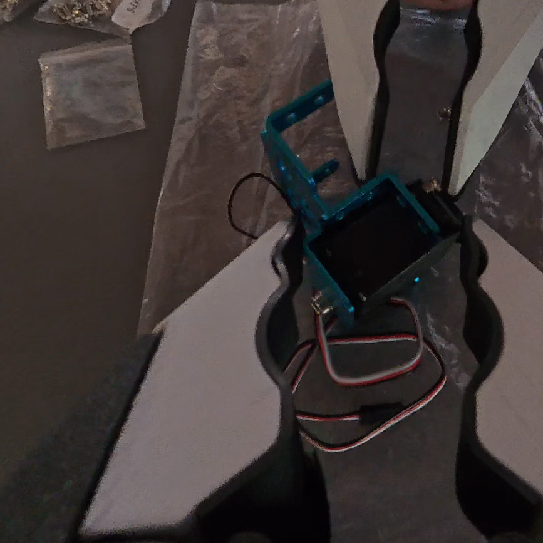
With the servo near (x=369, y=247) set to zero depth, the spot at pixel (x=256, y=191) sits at eight centimetres.
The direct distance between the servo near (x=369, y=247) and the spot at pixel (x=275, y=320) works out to five centimetres.
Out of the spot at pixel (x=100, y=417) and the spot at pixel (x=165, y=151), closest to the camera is the spot at pixel (x=100, y=417).
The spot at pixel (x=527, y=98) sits twenty-one centimetres from the camera.
